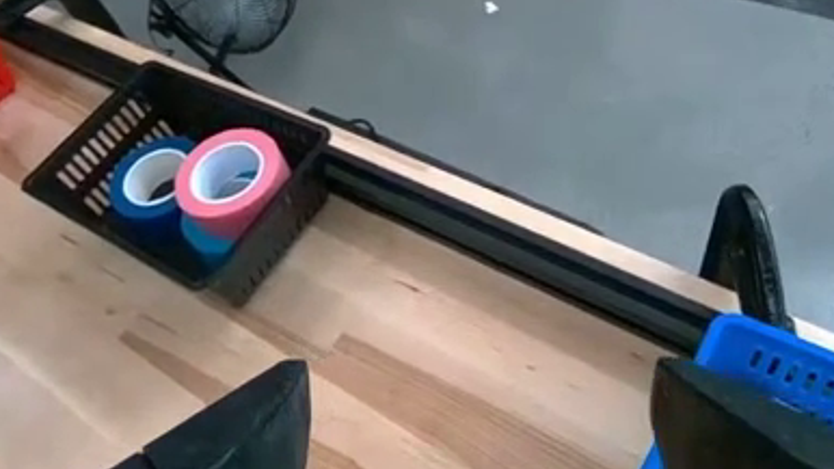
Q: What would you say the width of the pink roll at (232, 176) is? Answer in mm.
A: 60 mm.
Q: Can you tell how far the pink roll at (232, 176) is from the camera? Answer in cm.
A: 39.7 cm.
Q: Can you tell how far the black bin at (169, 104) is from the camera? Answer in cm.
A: 45.6 cm.
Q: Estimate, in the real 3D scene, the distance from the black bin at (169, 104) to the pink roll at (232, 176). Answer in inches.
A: 3.9 in.
